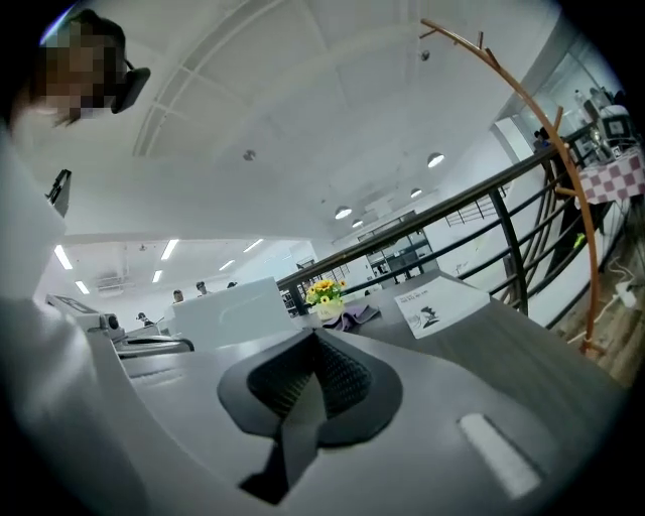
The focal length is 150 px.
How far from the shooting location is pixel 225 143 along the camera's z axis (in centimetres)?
202.9

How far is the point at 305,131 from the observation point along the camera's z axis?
2.513 meters

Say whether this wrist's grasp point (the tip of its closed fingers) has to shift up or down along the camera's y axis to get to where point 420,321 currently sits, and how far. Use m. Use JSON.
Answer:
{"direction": "down", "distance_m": 0.100}

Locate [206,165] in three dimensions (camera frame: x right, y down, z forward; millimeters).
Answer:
(-2038, -1655, 2181)

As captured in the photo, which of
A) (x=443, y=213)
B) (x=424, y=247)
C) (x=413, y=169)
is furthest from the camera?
(x=424, y=247)

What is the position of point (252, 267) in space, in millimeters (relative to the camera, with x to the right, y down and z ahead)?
(-2810, 488, 6275)

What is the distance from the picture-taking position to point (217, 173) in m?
2.434

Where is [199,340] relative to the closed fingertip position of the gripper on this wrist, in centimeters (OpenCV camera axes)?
(-21.1, 10.1, 11.1)

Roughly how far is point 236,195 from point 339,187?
3090mm

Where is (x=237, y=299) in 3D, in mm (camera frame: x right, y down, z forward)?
(-187, 102, 325)

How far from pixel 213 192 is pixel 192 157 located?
736 mm

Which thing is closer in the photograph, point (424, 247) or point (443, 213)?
point (443, 213)

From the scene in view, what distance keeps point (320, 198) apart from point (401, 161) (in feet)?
9.526

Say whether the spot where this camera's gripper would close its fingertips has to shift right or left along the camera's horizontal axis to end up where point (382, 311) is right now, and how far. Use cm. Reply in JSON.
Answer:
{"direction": "right", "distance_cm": 22.6}

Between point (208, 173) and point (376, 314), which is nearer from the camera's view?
point (376, 314)

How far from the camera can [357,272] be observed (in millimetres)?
7205

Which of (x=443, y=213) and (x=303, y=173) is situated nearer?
(x=443, y=213)

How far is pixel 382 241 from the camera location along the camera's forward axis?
78.3cm

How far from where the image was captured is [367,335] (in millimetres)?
384

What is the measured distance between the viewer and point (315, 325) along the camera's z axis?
0.633 m

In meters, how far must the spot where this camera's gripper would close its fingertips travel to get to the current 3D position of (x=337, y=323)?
0.445

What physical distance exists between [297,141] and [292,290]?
119.61 inches

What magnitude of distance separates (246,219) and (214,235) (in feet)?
2.774

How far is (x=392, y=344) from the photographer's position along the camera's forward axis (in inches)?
11.50

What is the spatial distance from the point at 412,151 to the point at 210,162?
5389mm

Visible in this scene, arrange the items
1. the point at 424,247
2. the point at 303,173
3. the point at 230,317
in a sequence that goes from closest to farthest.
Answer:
the point at 230,317 → the point at 303,173 → the point at 424,247

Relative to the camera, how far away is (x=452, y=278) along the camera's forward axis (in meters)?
0.402
